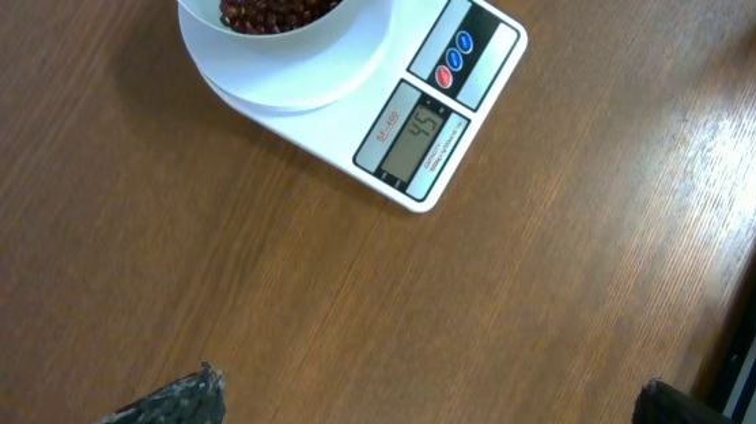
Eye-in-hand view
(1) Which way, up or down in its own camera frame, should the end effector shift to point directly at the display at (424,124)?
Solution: up
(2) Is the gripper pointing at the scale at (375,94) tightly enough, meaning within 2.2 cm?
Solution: no
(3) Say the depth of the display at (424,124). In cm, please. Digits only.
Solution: 30.0
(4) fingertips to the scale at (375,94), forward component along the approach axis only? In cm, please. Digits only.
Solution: 24.1
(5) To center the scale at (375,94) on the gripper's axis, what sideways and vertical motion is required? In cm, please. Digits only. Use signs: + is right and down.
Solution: -4.0, -3.3
